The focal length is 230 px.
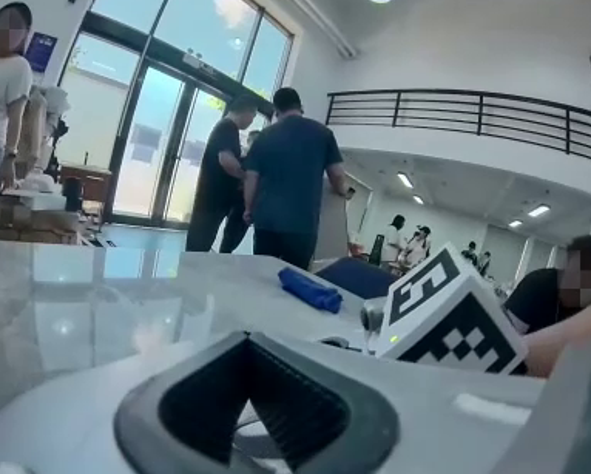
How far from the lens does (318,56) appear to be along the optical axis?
162.07 inches

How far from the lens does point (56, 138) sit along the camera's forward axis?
1395mm

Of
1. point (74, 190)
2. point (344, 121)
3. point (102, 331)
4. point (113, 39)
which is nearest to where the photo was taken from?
point (102, 331)

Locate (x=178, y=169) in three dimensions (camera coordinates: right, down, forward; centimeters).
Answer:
(-171.9, -101.3, 305.9)

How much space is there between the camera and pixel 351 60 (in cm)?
439.5

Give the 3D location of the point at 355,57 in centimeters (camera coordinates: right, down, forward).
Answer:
(148.8, -383.0, 432.4)

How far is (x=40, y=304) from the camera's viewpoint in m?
0.197

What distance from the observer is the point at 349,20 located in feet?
13.657

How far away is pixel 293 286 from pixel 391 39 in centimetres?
560.8

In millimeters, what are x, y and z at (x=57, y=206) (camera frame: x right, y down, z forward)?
(-1670, -194, 1113)

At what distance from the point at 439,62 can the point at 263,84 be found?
10.679 feet

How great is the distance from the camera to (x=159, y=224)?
309.2 cm

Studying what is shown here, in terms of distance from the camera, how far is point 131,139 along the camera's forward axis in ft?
7.927

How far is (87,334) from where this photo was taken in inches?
8.23

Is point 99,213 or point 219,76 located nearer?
point 99,213

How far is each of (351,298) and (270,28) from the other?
4897 millimetres

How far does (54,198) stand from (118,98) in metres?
1.905

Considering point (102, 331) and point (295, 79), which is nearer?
point (102, 331)

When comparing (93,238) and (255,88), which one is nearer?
(93,238)

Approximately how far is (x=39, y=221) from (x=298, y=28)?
5.068 m

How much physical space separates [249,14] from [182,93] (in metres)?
2.027

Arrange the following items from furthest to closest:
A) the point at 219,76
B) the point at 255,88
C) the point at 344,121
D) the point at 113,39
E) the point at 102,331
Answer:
the point at 344,121 > the point at 255,88 > the point at 219,76 > the point at 113,39 > the point at 102,331

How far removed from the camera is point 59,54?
3.966 ft
